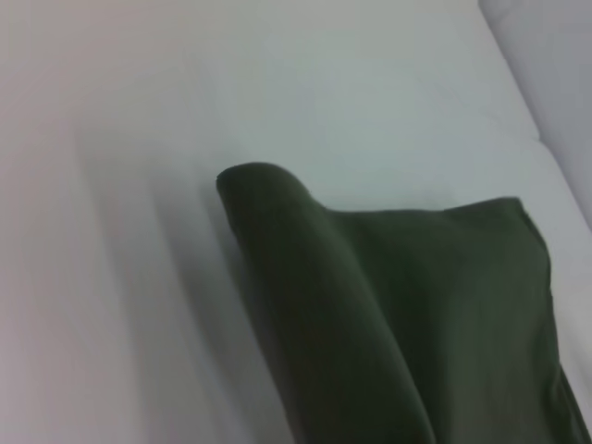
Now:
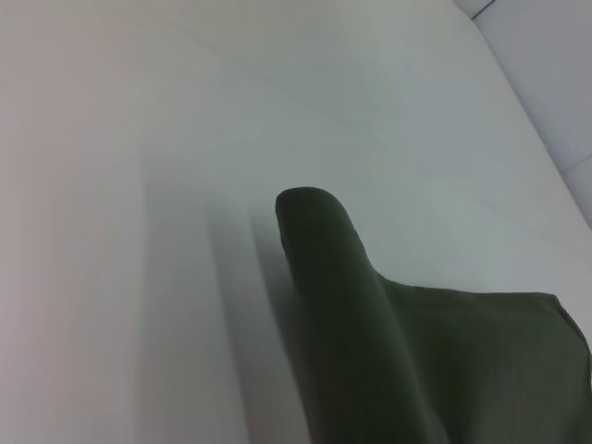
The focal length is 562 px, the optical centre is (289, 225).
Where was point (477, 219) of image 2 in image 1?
[374, 83]
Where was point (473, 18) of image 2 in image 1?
out of view
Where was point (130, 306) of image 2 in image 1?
out of view
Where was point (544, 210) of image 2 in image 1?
[464, 69]
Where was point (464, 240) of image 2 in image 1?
[353, 109]
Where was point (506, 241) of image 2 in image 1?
[410, 109]
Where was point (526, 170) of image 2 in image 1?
[447, 23]
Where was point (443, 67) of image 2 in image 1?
out of view
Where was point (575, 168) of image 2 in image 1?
[505, 20]
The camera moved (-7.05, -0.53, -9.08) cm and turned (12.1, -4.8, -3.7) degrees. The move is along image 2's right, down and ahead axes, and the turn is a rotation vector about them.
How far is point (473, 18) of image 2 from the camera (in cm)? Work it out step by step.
In image 1: out of view, so can't triangulate
Depth by eye ≈ 113.2 cm
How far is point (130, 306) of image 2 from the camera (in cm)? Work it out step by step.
In image 1: out of view, so can't triangulate
Depth by eye ≈ 21.0 cm
